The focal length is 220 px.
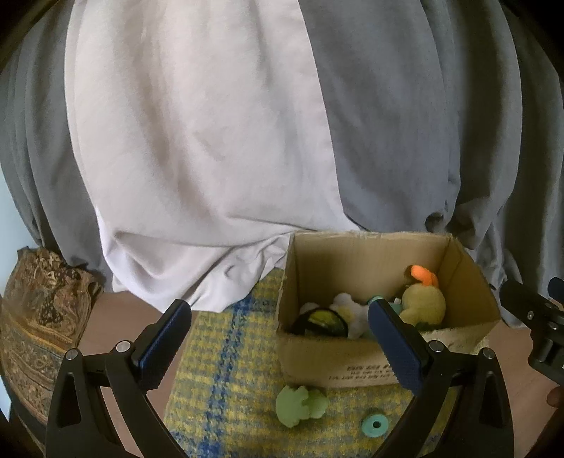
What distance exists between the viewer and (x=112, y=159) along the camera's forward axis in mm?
192

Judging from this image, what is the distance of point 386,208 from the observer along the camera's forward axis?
1.114 feet

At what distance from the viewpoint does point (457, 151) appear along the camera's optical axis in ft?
0.834

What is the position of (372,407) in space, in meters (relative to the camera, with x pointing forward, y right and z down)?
(0.196, 0.119, 0.216)

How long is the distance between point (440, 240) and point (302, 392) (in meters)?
0.263

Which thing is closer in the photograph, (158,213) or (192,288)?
(158,213)

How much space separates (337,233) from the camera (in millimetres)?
265

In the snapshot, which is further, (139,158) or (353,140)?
(353,140)

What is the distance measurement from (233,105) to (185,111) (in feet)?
0.263

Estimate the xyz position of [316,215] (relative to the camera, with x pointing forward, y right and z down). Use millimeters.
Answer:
(348, 60, -38)

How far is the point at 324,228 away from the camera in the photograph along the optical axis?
14.88 inches

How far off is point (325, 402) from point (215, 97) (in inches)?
15.41

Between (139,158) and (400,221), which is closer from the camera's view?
(139,158)

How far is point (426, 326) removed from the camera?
21.4cm

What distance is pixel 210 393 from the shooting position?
0.773ft

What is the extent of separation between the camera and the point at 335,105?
0.882 ft

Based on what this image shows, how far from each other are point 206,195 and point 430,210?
1.171ft

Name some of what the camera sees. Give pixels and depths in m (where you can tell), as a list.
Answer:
- cardboard box (356,366): 0.174 m
- yellow duck plush (423,299): 0.232 m
- patterned brown cushion (39,317)
- pale green toy (300,405): 0.192 m
- teal ring (374,423)
- dark round toy (321,322): 0.199 m
